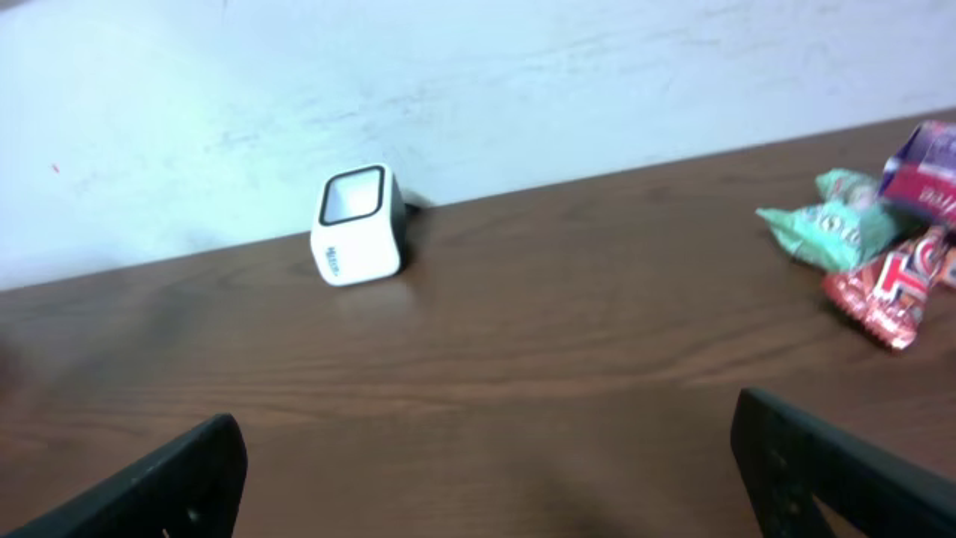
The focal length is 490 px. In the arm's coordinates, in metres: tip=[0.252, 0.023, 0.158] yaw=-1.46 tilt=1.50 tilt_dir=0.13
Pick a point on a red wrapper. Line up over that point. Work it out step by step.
Red wrapper: at (877, 292)
Going straight down, the gripper lands: below the image
Gap right in the image ≈ 0.210 m
Gap up in the image ≈ 0.173 m
Image right, in the arm's axes = (cos(yaw), sin(yaw)) = (cos(-1.46), sin(-1.46)) = (0.111, -0.994)
Image up, in the arm's axes = (-sin(yaw), cos(yaw)) = (0.994, 0.111)
Move = gap right · image right + gap up · image up = 0.210 · (0.111, -0.994) + 0.173 · (0.994, 0.111) = (0.195, -0.190) m
Goal = tip + move = (0.252, 0.023) + (0.195, -0.190) = (0.447, -0.167) m
Length of the move = √(0.195² + (-0.190)²) = 0.272 m
Lined up before moving (within 0.02 m)? 0.272 ≥ 0.02, so no
